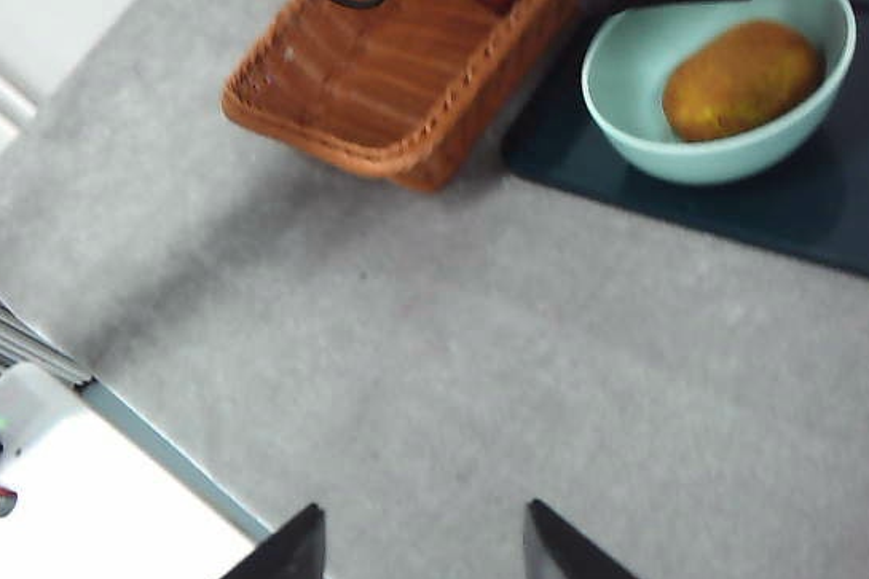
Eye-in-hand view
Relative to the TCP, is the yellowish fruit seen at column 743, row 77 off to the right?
yes

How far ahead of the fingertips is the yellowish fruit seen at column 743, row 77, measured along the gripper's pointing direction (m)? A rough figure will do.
0.26 m

